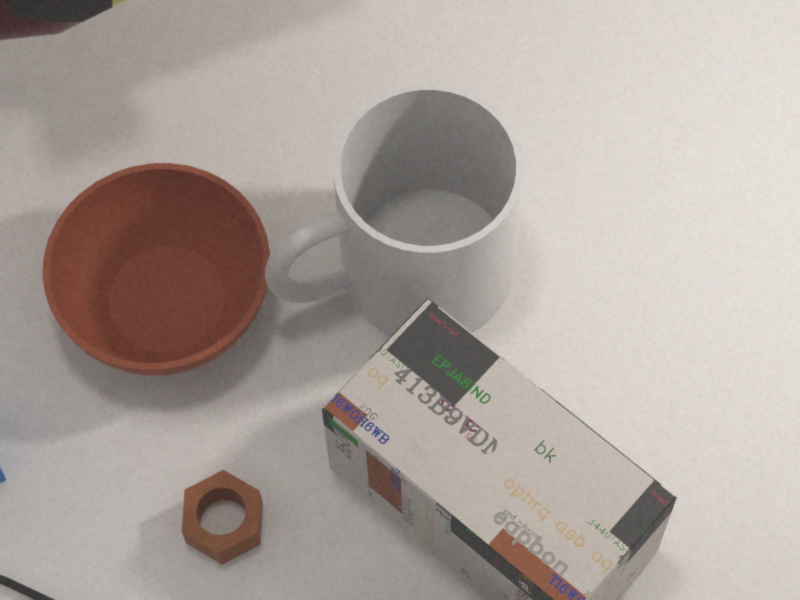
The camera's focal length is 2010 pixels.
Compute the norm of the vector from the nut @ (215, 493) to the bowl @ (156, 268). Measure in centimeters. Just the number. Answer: 11.3
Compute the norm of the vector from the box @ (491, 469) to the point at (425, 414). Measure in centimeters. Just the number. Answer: 3.5
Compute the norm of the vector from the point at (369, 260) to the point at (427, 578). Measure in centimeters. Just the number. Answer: 13.7
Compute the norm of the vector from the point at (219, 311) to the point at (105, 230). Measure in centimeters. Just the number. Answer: 6.3
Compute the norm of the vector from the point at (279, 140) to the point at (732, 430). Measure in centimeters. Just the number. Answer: 24.8
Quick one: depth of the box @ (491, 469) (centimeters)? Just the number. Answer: 79.3
